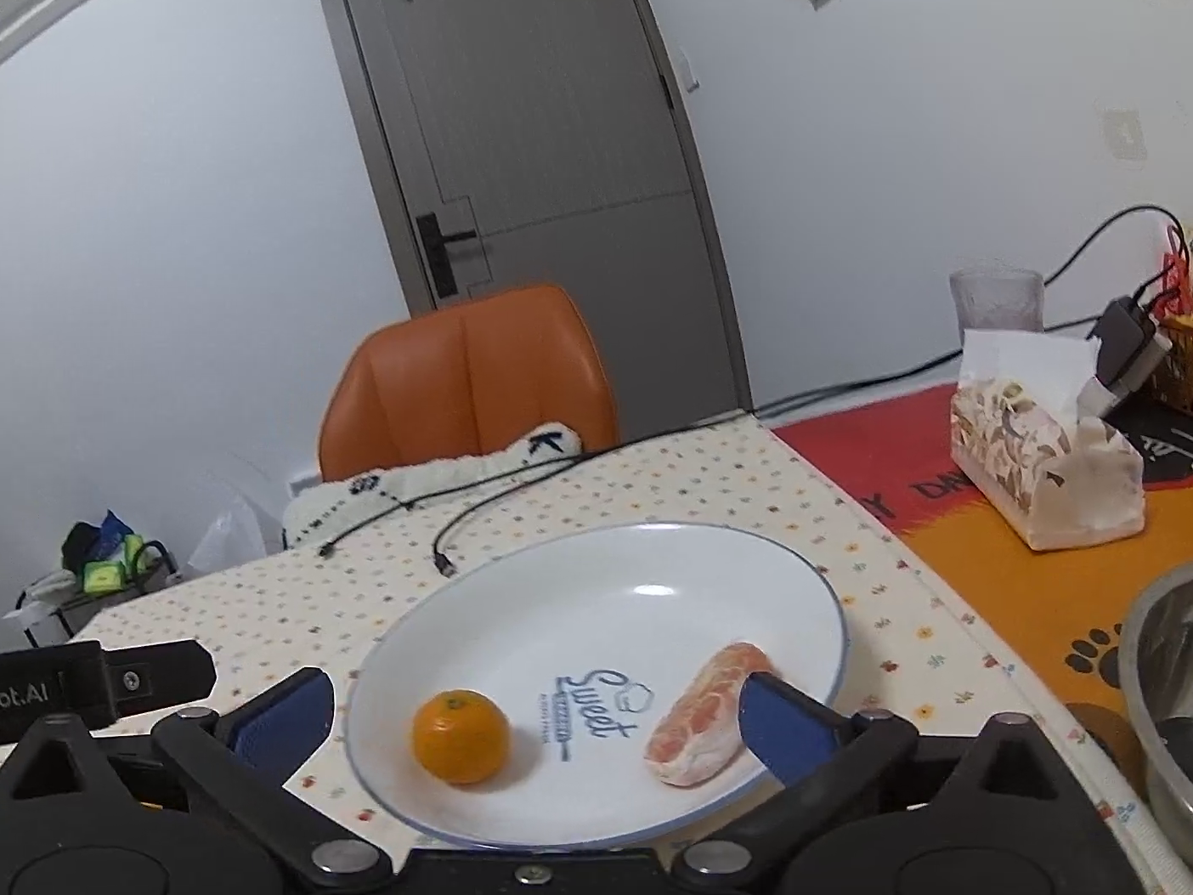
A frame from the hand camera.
In terms of the image's left and right, which way does the white plate @ (x=597, y=626) go to reach the tissue box @ (x=1065, y=492)?
Options: left | right
Answer:
right
which way does the orange @ (x=460, y=730) need to move to get to the tissue box @ (x=1065, y=492)? left or right?
Options: right | left
Answer:
right
On the screen, to get to the orange @ (x=460, y=730), which vertical direction does the tissue box @ (x=1065, y=492) need to take?
Options: up | down
Answer:
down
